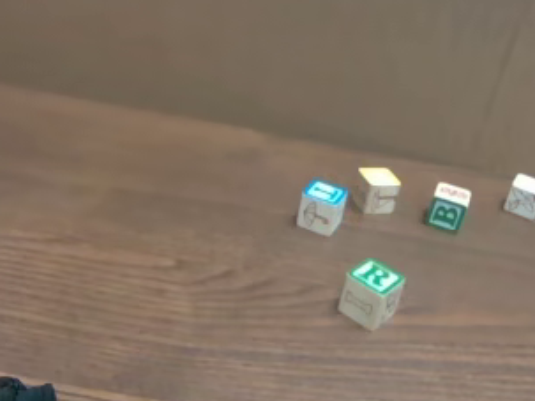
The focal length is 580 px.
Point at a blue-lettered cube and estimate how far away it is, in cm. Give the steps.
Location: (322, 196)
Edges: (314, 230), (329, 184)
Size in the image = √((329 - 314)² + (230 - 184)²) = 48 px
Real size ≈ 3.8 cm
Depth = focal length · real size / size in the image = 580 · 3.8 / 48 = 45.9 cm
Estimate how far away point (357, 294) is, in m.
0.372
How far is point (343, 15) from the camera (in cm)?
56.2
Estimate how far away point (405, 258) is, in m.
0.452
